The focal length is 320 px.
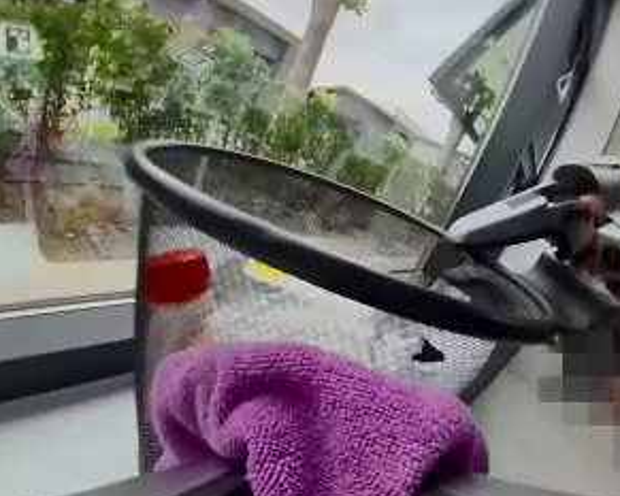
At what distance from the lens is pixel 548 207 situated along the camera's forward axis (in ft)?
0.656

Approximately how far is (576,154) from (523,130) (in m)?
0.982

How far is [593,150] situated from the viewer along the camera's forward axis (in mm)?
1424

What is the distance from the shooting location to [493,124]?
94.2 cm

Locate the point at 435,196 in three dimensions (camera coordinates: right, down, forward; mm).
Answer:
(397, -169, 995)

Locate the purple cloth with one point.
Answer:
(316, 473)

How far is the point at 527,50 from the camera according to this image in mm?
855

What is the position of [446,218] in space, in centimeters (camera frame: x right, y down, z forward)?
(45.9, -10.9, 105.2)

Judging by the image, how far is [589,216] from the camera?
0.191 meters

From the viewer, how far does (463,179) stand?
1.012 meters

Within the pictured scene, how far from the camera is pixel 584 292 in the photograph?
181mm

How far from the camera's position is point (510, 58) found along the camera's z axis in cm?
89.4
